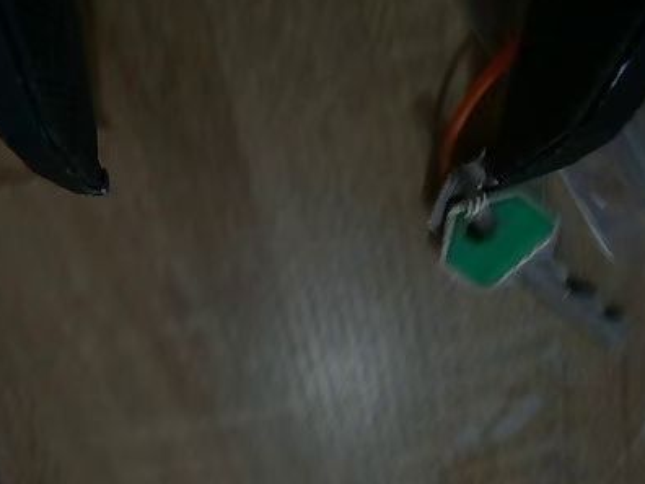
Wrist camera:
Question: Estimate the camera's range to the keys at column 494, row 240.
Answer: approximately 12.7 cm

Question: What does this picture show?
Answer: It shows a green-headed key near the tip of a dark gripper finger, above a brown surface.

Question: Say how far the point at column 404, row 393 is from the keys at column 494, row 240.
Answer: approximately 4.2 cm

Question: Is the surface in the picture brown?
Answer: Yes, the surface is brown.

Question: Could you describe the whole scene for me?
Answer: Two dark gripper fingers reach in from the top corners over a dim, brown, wood-like surface. A key with a green head is by the tip of the right finger, with a curved orange strip and some clear, plastic-looking material nearby. The image is rather dark and blurry, with a soft patch of light on the surface.

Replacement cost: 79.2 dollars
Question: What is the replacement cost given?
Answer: The replacement cost is 79.2 dollars.

Question: Of the point at column 419, row 268 and the point at column 453, row 481, which has the smaller depth?
Answer: the point at column 419, row 268

